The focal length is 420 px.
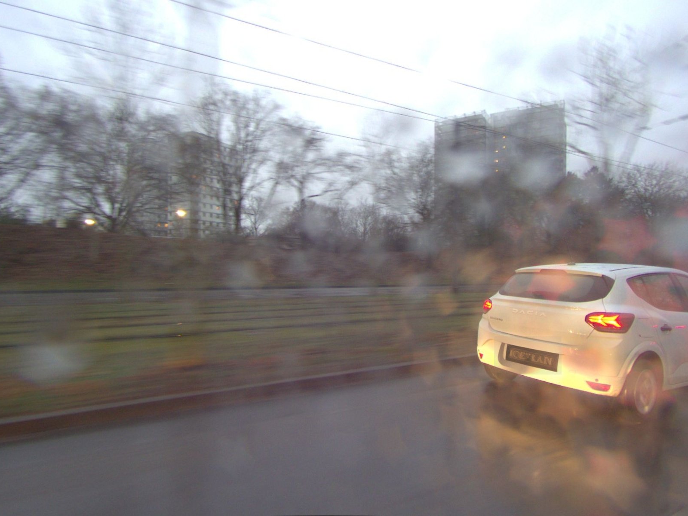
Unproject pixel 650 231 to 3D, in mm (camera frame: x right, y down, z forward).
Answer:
(38019, -3069, 53943)

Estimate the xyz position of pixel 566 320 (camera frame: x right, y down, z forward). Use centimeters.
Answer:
(193, 52, 372)

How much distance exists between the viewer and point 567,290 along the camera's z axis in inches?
156

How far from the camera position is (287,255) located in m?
29.3

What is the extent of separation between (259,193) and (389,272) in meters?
12.1

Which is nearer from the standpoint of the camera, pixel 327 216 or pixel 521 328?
pixel 521 328

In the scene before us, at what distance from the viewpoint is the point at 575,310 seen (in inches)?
152

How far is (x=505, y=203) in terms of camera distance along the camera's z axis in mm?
34882

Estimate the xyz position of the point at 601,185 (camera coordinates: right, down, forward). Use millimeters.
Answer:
(6348, -1728, 10686)

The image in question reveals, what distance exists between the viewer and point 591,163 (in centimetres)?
1075

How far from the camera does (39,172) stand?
25.1m

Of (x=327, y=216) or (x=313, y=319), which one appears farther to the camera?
(x=327, y=216)

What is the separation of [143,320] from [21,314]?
126 inches

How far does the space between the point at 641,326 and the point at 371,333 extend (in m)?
4.32

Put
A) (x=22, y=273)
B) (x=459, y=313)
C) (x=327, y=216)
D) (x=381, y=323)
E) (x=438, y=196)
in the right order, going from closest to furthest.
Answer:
(x=459, y=313) < (x=381, y=323) < (x=22, y=273) < (x=327, y=216) < (x=438, y=196)

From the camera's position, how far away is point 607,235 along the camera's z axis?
1057 centimetres

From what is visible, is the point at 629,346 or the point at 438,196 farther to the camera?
the point at 438,196

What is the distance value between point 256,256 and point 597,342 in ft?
83.5

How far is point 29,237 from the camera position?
22.4m

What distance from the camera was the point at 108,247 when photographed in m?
23.9

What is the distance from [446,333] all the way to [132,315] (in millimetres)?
7788

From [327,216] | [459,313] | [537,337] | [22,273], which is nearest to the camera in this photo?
[537,337]

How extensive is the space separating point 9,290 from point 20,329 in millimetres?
12986
